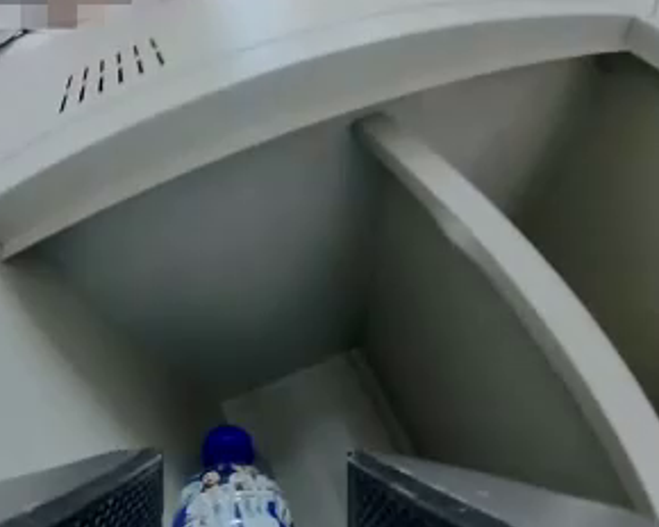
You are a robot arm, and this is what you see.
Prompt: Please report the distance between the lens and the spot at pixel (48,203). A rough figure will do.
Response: The depth is 0.11 m.

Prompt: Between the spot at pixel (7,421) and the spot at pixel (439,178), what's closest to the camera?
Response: The spot at pixel (7,421) is closest.

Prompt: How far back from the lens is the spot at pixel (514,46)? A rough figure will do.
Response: Around 0.16 m.

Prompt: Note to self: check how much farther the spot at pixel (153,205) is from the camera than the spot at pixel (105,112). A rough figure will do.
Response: It's 0.05 m deeper.

